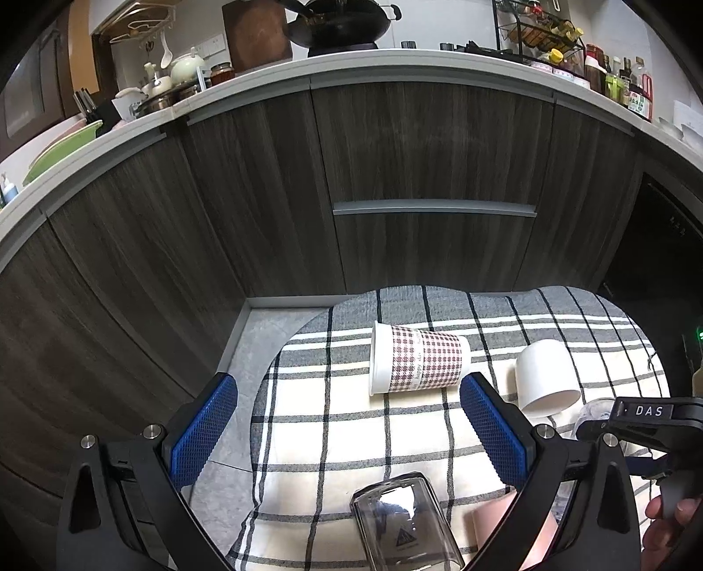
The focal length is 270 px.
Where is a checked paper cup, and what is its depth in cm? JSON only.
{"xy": [408, 359], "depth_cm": 22.8}
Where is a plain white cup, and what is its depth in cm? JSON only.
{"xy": [545, 375], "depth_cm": 19.0}
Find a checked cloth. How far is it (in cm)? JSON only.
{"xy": [323, 439], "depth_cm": 24.1}
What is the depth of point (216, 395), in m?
0.087
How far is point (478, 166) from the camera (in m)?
0.561
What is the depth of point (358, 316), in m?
0.347
